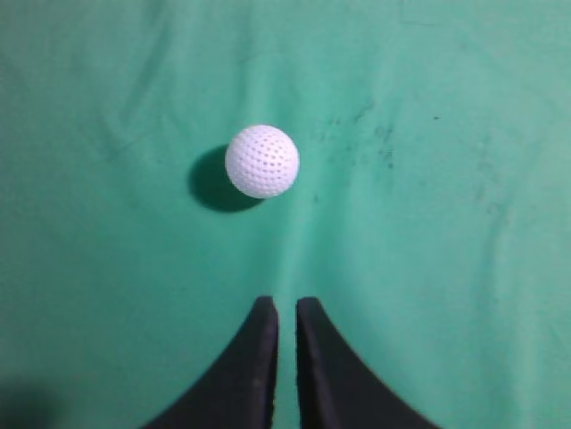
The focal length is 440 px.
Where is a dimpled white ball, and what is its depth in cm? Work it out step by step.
Pixel: (262, 155)
Edge pixels: (236, 135), (288, 188)
Span in the image = √((288 − 236)² + (188 − 135)²) = 74 px
Actual span ≈ 3.9 cm
Distance = focal length × actual span / span in the image = 440 × 3.9 / 74 = 23.2 cm
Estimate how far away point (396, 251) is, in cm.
26.1
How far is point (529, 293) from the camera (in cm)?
26.2
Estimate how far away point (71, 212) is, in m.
0.249
